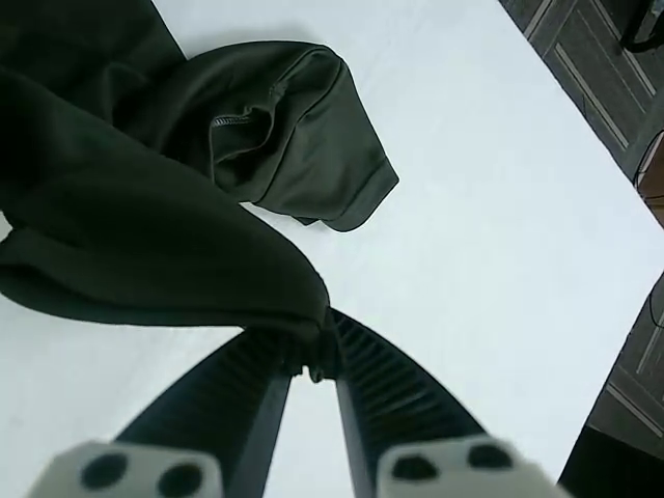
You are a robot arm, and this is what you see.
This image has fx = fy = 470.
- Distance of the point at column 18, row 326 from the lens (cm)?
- 24.3 cm
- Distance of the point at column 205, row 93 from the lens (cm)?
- 24.4 cm
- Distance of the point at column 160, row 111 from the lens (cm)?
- 23.6 cm
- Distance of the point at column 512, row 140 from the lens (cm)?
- 37.5 cm
